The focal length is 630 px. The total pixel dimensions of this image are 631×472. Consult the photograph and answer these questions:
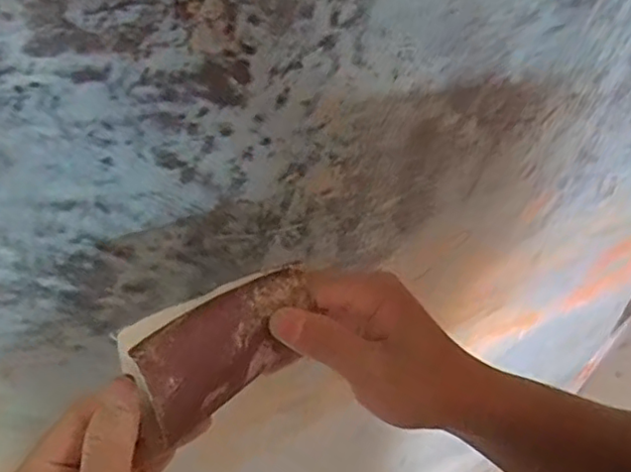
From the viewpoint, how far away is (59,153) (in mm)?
302

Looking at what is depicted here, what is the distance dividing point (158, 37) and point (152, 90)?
28mm

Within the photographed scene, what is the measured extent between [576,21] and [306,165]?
0.704 feet

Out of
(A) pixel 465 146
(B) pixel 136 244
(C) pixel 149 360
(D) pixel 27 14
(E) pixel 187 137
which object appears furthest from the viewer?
(A) pixel 465 146

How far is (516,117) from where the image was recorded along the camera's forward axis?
47.6 centimetres

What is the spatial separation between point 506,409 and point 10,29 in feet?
1.045

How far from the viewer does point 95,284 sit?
1.233ft

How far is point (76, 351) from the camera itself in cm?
41.0

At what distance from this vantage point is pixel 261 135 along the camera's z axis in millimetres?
360

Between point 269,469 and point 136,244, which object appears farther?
point 269,469

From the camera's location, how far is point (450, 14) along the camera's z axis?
36.9cm

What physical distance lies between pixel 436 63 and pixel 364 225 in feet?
0.445

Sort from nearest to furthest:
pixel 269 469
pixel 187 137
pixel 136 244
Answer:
pixel 187 137
pixel 136 244
pixel 269 469

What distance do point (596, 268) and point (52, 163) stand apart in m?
0.741

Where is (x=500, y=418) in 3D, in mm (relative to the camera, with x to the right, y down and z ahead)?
(107, 106, 365)

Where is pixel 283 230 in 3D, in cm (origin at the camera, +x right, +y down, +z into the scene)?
(-2.2, -0.4, 43.5)

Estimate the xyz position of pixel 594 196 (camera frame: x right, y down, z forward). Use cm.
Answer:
(30.0, -4.2, 67.6)

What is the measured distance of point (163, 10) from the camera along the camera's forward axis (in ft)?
0.911

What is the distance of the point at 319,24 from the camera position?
0.328 metres

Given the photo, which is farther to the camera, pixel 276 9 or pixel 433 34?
pixel 433 34

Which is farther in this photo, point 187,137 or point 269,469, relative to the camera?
point 269,469

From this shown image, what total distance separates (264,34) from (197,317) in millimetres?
144

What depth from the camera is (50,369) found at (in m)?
0.411
